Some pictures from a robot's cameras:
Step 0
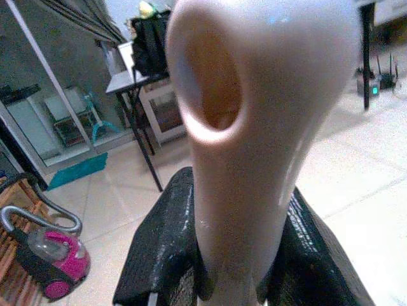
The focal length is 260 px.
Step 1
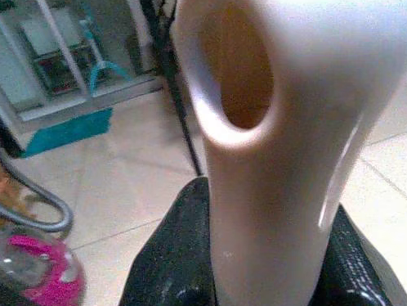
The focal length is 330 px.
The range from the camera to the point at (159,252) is 6.2 cm.
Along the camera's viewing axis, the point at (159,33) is 100.5 cm out.
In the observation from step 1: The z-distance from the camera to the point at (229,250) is 5.5 cm.
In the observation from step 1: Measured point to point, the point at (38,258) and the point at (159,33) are 69.6 cm apart.
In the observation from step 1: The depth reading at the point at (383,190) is 95.0 cm.
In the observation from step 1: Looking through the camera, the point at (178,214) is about 6.7 cm away.
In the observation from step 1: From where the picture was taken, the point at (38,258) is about 86.9 cm away.
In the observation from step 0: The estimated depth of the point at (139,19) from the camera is 114.3 cm.
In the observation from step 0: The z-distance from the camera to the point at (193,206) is 6.2 cm.
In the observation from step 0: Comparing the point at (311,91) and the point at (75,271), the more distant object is the point at (75,271).
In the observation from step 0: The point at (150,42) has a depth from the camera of 115.4 cm.
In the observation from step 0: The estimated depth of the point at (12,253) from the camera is 108.0 cm.
